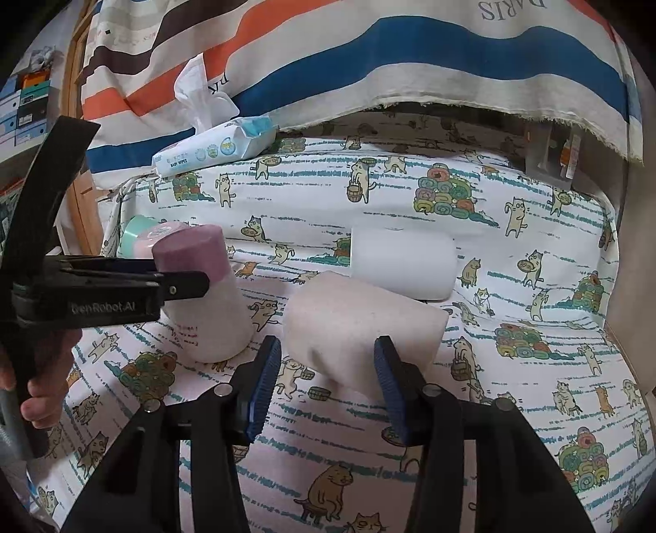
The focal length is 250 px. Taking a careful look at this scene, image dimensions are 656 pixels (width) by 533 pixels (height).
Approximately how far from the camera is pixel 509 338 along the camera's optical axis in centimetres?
21.3

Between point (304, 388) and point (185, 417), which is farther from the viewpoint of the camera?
point (304, 388)

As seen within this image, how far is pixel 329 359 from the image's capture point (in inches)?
6.37

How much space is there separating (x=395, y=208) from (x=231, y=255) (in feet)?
0.873

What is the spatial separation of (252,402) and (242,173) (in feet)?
1.061

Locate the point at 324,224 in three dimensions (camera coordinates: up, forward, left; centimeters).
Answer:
(6.7, 31.6, 0.5)

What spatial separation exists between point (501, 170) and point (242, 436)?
344 millimetres

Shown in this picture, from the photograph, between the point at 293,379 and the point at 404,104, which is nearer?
the point at 293,379

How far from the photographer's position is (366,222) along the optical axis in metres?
0.295

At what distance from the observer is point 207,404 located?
0.223 feet

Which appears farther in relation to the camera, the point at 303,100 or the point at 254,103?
the point at 254,103

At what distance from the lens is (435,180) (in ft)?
0.841

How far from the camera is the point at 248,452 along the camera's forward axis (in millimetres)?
134

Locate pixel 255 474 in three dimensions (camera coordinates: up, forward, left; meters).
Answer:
(-0.127, 0.119, 0.047)

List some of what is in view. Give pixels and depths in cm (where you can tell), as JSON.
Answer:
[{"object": "striped hanging cloth", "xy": [410, 53]}, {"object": "beige cup", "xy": [361, 328], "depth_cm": 14.8}, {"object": "white cup", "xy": [404, 263], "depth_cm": 23.6}]

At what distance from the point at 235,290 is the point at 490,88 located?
1.243 feet

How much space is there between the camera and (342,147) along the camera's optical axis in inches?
13.88

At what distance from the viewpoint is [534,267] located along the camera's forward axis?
0.851ft
